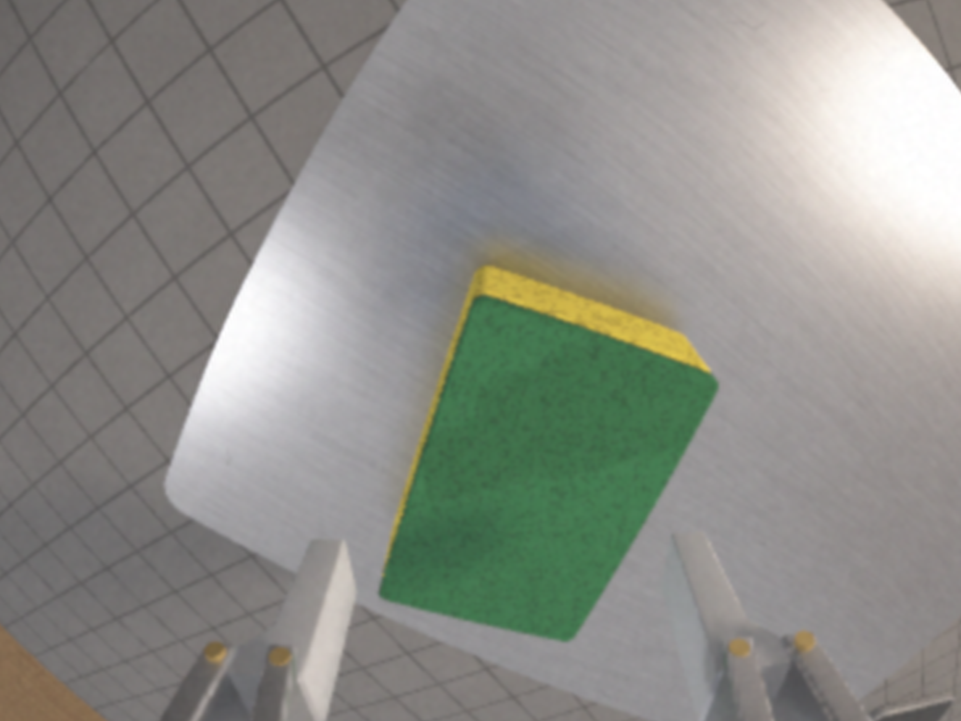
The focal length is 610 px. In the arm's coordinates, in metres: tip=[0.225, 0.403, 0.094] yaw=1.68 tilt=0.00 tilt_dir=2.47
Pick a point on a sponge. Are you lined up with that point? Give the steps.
Sponge: at (541, 456)
Going straight down, the gripper lands at: (506, 492)
Gap right in the image ≈ 0.009 m
Gap up in the image ≈ 0.012 m
Image right, in the arm's axes = (cos(yaw), sin(yaw)) = (cos(1.68), sin(1.68)) = (-0.109, 0.994)
Image up, in the arm's axes = (-sin(yaw), cos(yaw)) = (-0.994, -0.109)
Move = gap right * image right + gap up * image up = 0.009 * (-0.109, 0.994) + 0.012 * (-0.994, -0.109) = (-0.013, 0.008) m
New position = tip + move = (0.225, 0.403) + (-0.013, 0.008) = (0.212, 0.411) m
Length of the move = sqrt((-0.013)^2 + 0.008^2) = 0.015 m
Lined up (within 0.02 m)? 0.015 < 0.02, so yes
